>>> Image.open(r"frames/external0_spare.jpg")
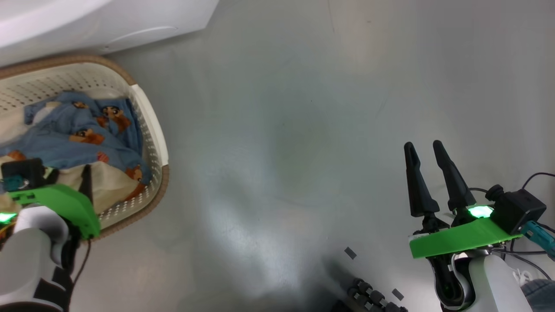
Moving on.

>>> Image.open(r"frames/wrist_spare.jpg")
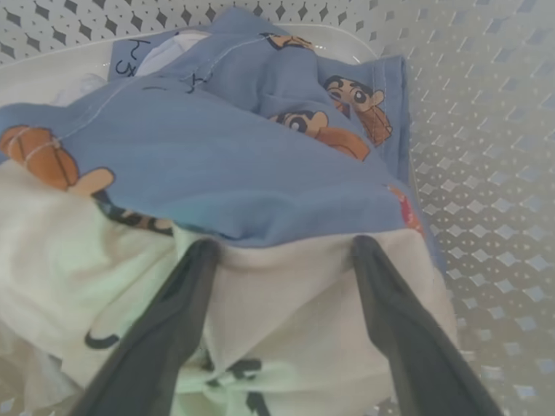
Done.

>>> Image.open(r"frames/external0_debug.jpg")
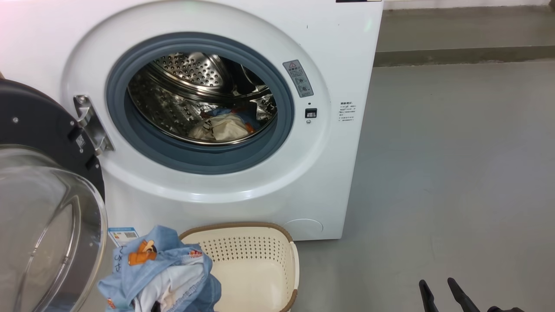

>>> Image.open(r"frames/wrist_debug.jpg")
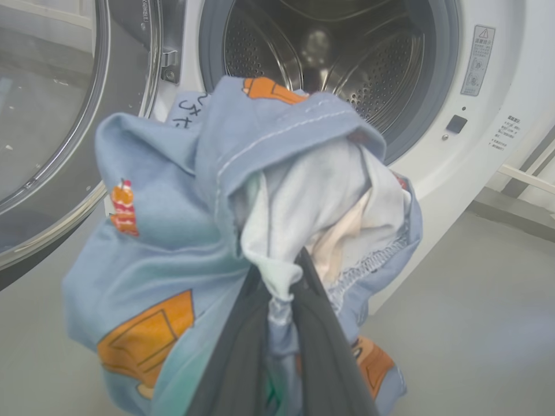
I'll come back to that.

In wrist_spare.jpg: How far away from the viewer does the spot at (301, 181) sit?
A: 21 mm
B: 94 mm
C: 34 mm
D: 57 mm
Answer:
B
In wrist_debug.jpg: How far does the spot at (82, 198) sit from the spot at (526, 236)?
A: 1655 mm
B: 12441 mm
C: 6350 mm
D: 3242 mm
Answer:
A
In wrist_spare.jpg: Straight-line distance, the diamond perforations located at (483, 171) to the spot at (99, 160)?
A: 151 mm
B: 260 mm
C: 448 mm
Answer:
A
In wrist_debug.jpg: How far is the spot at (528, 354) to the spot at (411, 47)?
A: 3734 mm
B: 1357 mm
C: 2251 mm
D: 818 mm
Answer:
D
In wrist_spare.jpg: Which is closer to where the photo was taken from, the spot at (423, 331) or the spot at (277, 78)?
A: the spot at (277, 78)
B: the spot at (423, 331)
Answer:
B
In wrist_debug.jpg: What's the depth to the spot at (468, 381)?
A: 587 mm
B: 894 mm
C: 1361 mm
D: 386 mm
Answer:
A
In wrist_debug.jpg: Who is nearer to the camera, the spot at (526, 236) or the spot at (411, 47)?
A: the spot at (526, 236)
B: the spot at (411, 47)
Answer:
B
